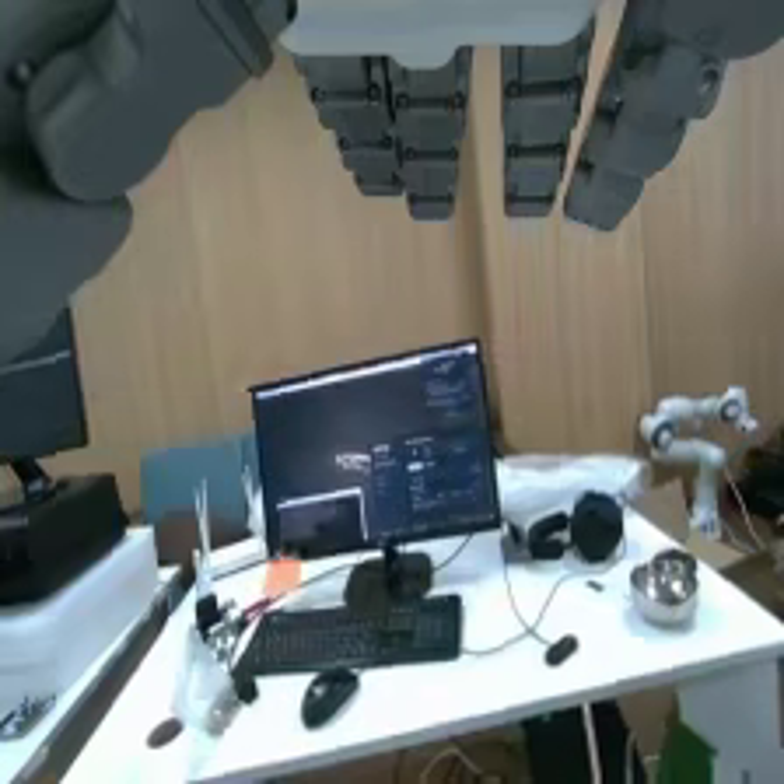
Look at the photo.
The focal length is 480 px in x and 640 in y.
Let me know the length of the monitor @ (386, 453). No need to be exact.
Maybe 54 cm.

